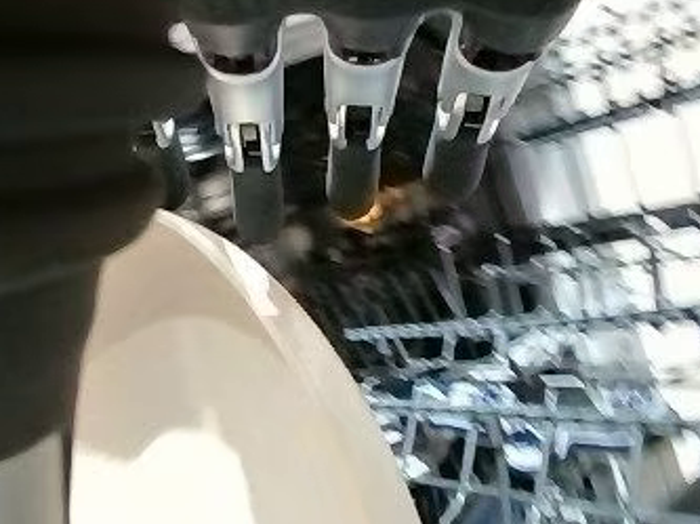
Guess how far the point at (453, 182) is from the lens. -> roughly 7.1in
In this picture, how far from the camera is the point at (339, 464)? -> roughly 4.5in
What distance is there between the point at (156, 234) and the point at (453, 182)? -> roughly 3.0in
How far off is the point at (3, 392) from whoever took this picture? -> roughly 2.5in
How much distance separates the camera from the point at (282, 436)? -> roughly 6.0in
